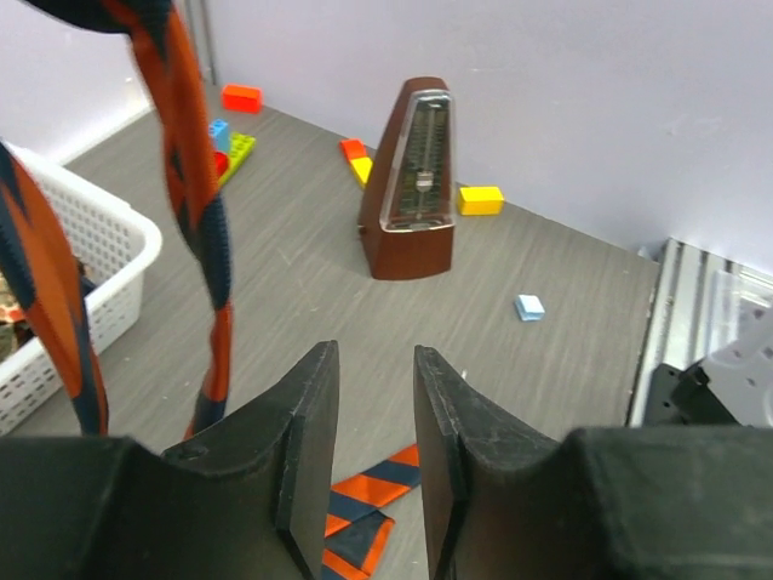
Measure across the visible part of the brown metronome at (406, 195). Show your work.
Physical size ≈ 20.6 cm
Edge pixels: (406, 81), (406, 279)
Size in the image = 279 − 81 = 198 px
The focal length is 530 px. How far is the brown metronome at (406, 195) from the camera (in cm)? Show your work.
Distance from the camera = focal length × physical size / size in the image = 530 × 20.6 / 198 = 55.1 cm
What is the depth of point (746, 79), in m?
0.518
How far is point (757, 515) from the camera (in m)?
0.031
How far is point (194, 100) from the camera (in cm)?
10.4
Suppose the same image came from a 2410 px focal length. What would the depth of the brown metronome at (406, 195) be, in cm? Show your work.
Distance from the camera = focal length × physical size / size in the image = 2410 × 20.6 / 198 = 250.7 cm
